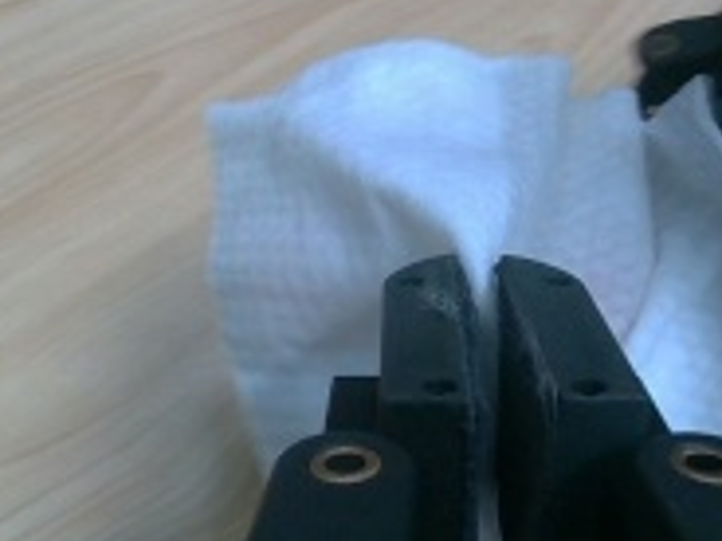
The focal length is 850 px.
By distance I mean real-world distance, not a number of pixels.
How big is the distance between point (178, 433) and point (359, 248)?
0.085 meters

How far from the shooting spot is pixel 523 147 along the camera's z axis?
0.123 meters

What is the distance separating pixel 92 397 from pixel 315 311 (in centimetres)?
8.7

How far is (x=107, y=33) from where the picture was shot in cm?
25.1

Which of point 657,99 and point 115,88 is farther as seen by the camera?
point 115,88

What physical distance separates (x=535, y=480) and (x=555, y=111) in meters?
0.069

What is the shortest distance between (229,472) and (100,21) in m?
0.147

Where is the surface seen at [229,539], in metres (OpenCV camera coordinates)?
(-0.026, 0.053, 0.166)

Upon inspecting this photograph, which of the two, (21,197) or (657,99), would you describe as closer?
(657,99)

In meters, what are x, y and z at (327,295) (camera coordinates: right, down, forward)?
(-0.004, 0.003, 0.113)

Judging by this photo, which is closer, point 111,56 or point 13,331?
point 13,331

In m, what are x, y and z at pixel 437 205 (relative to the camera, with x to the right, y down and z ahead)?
(0.009, -0.008, 0.104)

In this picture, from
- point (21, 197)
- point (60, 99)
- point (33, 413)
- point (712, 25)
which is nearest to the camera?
point (712, 25)

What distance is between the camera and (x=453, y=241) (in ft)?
0.335

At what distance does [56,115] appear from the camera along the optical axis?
0.750ft

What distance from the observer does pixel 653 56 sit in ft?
0.519

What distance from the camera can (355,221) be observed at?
112 millimetres

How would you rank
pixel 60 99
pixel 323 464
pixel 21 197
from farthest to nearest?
pixel 60 99 → pixel 21 197 → pixel 323 464

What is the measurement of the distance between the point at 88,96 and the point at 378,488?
19.6 cm

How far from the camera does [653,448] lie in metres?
0.071

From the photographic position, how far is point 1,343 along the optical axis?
187 millimetres

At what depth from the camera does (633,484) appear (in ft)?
0.224

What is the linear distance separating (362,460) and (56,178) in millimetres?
169
